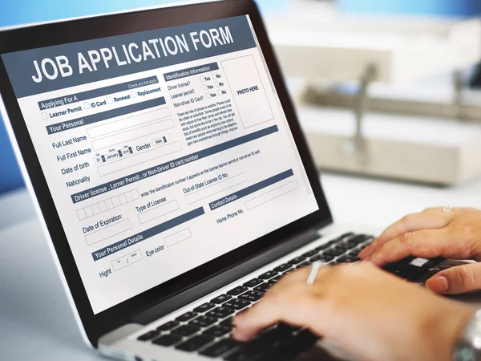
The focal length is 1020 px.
Of the keyboard key at column 220, row 347 and the laptop hinge, the camera is closer to the keyboard key.
